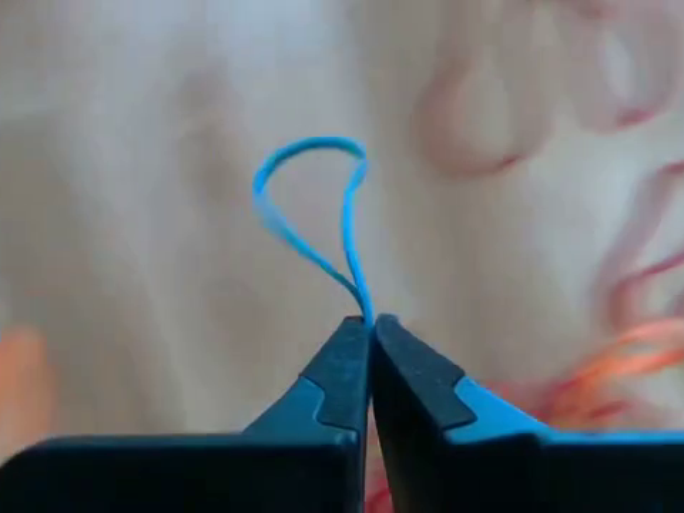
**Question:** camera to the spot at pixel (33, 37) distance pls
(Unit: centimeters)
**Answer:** 14.3 centimeters

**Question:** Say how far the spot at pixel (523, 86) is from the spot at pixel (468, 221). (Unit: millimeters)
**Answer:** 56 millimeters

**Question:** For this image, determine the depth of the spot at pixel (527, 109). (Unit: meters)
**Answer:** 0.176 meters

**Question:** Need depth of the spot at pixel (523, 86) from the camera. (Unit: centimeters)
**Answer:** 17.6 centimeters

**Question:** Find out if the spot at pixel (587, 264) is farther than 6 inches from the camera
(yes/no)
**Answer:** Yes

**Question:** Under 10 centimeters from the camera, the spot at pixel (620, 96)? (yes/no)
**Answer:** No

